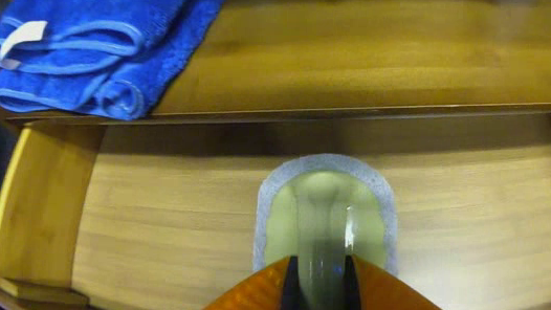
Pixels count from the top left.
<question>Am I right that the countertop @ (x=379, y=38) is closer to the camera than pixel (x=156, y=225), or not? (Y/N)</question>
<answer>Y</answer>
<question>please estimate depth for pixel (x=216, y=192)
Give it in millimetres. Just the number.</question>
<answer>303</answer>
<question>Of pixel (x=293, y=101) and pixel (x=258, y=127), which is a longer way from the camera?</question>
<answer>pixel (x=258, y=127)</answer>
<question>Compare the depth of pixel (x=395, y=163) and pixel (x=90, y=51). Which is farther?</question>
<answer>pixel (x=395, y=163)</answer>
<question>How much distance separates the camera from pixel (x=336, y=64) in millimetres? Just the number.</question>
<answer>201</answer>
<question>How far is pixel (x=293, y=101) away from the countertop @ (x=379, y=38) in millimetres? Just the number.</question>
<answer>79</answer>
